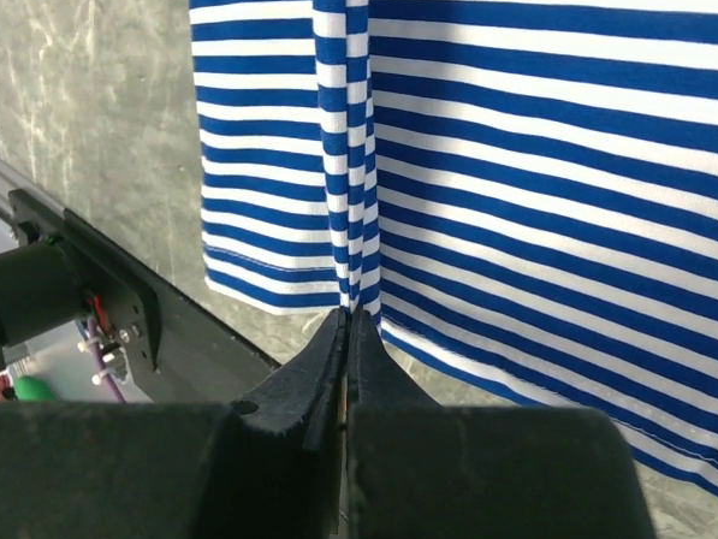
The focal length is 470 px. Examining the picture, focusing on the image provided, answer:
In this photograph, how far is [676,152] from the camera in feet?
0.327

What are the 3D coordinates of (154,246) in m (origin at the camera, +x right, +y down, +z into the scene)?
(-0.120, -0.014, 0.279)

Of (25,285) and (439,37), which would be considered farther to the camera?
(25,285)

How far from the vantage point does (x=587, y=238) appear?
4.68 inches

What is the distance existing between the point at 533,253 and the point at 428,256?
0.112ft

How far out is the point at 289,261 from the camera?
0.191 m

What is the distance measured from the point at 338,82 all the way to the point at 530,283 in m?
0.077

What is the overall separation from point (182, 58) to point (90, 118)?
109 mm

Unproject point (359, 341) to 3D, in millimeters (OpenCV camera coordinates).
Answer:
(0, 17, 115)

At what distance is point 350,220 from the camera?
0.461 ft

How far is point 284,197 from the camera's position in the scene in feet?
0.592

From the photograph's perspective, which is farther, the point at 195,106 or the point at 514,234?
the point at 195,106

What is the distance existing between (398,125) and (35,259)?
30.1 centimetres

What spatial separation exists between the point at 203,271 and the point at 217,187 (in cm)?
6.8

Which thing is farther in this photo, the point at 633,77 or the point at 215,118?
the point at 215,118

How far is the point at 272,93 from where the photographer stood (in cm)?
16.5

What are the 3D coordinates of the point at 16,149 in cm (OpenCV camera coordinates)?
(-27.0, -9.4, 37.1)

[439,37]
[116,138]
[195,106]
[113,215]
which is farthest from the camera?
[113,215]

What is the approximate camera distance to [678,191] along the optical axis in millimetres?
102

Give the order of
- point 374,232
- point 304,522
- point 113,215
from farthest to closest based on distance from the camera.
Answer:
point 113,215
point 374,232
point 304,522

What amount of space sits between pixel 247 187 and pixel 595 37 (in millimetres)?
133

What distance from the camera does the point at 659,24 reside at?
0.306ft

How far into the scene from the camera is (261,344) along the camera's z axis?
0.800 feet
